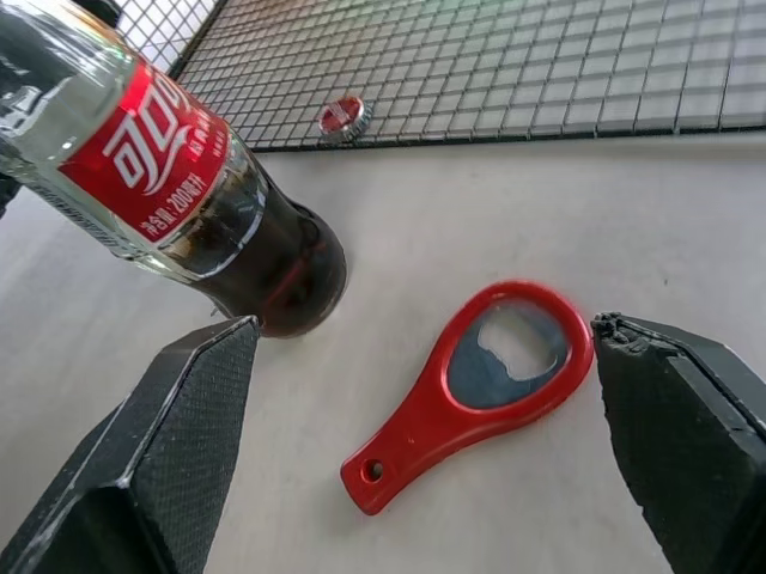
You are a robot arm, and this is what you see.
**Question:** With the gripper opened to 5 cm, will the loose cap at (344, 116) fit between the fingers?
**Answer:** Yes

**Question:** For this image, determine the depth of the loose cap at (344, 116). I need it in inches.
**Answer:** Looks like 9.4 in.

